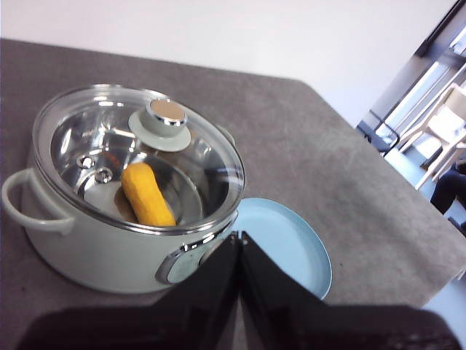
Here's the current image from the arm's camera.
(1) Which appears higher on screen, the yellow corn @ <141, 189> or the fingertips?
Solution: The yellow corn @ <141, 189>
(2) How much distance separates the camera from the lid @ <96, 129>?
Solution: 42.5 centimeters
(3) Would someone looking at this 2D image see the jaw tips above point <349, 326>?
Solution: Yes
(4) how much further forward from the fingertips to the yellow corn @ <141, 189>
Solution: 25.2 centimeters
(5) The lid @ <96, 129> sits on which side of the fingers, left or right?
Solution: Left
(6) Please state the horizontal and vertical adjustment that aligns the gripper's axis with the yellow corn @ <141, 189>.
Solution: Left 11.6 centimeters; down 8.4 centimeters
